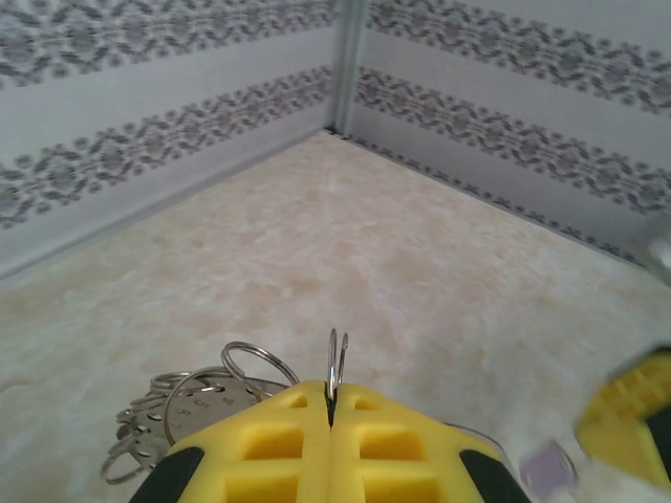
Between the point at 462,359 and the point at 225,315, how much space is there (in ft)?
0.796

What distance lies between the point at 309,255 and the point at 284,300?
3.16 inches

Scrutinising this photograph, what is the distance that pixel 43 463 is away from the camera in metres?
0.297

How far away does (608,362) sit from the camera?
432mm

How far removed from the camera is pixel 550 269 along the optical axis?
538 mm

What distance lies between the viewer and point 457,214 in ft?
2.007

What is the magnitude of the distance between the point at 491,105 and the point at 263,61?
1.202 feet

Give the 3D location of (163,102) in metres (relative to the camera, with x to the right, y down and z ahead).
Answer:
(-0.206, -0.191, 0.511)

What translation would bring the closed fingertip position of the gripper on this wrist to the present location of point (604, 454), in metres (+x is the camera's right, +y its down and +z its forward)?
(0.139, 0.067, 0.113)

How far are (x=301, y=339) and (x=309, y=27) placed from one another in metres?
0.520

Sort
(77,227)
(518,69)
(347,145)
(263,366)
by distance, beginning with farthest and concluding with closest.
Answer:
(347,145) > (518,69) > (77,227) > (263,366)

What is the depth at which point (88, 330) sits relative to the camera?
386 mm

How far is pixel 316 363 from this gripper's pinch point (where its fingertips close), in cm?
30.4

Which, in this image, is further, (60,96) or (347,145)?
(347,145)

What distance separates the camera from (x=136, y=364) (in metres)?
0.367

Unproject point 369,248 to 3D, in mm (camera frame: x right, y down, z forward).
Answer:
(52, -8, 527)

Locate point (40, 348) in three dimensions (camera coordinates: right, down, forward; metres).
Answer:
(-0.259, 0.084, 0.366)

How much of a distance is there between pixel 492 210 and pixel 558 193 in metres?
0.126

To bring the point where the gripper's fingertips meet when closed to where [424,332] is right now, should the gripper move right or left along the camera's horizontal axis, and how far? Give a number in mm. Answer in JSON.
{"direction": "right", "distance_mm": 100}

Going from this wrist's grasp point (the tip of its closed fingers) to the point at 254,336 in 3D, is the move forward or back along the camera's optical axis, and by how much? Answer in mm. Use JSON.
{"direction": "forward", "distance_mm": 310}

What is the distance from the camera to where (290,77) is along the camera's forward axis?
683 millimetres

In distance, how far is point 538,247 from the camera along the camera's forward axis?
572 mm

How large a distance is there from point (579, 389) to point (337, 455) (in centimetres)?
43.0

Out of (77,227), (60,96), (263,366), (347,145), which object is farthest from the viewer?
(347,145)

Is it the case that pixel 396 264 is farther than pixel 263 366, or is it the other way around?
pixel 396 264

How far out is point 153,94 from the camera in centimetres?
49.6

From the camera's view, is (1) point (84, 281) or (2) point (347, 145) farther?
(2) point (347, 145)
